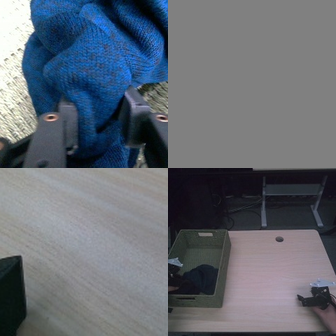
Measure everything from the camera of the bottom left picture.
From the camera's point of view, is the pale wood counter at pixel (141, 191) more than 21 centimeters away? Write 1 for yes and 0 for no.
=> 0
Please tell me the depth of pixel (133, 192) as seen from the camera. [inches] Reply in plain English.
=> The camera is separated from pixel (133, 192) by 4.8 inches.
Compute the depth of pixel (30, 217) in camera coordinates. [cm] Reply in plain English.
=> Pixel (30, 217) is at a depth of 12.3 centimeters.
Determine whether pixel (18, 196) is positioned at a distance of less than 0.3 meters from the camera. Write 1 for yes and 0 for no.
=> 1
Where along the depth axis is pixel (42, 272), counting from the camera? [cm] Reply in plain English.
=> From the lens, pixel (42, 272) is about 11.1 centimeters away.
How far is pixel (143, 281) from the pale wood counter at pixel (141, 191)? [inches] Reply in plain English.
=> Measured in 3D, the distance from pixel (143, 281) to the pale wood counter at pixel (141, 191) is 1.7 inches.
